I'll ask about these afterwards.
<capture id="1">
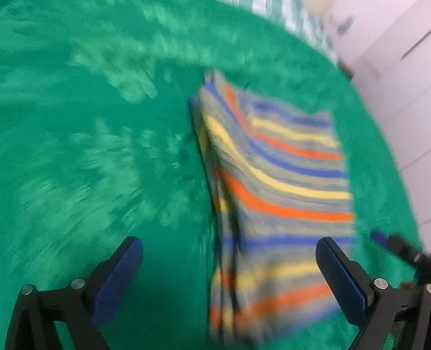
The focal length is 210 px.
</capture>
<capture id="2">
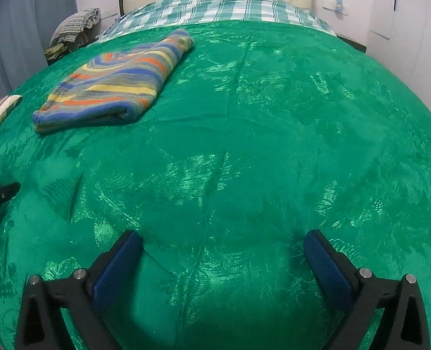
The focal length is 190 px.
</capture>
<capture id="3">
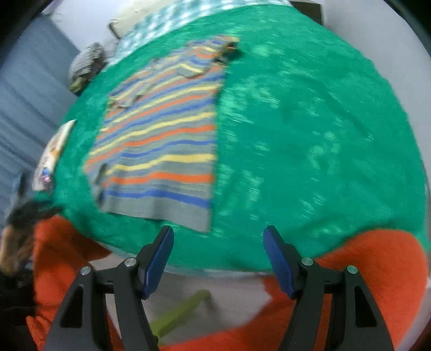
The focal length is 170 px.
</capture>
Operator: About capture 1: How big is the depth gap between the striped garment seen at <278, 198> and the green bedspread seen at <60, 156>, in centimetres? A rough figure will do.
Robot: 7
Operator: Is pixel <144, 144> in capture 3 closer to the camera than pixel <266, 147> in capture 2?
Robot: no
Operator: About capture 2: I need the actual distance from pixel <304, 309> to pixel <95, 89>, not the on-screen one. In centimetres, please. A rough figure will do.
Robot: 27
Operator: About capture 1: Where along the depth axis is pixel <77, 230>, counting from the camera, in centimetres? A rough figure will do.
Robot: 12
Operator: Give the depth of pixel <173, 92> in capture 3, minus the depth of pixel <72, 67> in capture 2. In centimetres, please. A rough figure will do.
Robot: -10
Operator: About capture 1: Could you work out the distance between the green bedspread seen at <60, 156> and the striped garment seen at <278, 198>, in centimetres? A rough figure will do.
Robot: 19
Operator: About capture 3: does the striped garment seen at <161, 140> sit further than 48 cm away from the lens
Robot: no
